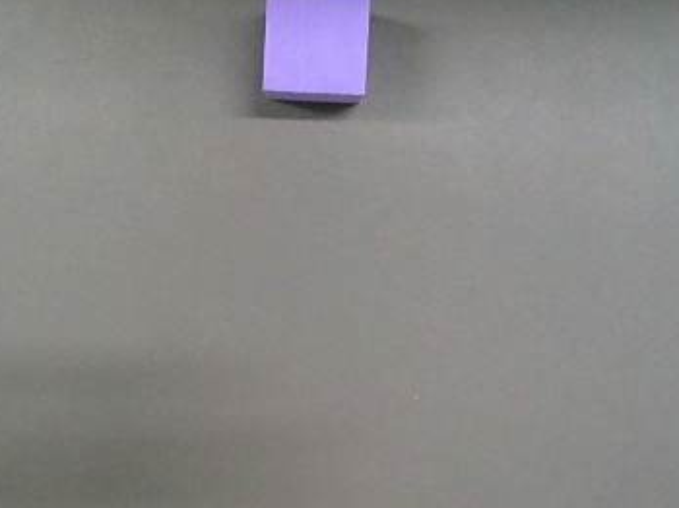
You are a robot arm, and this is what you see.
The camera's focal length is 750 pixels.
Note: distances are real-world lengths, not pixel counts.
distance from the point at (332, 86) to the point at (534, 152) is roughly 15.3 cm
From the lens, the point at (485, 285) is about 52.8 cm away.
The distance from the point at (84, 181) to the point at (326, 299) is 18.6 cm.
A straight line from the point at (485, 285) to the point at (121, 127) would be 27.3 cm long.
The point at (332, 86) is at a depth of 45.5 cm.
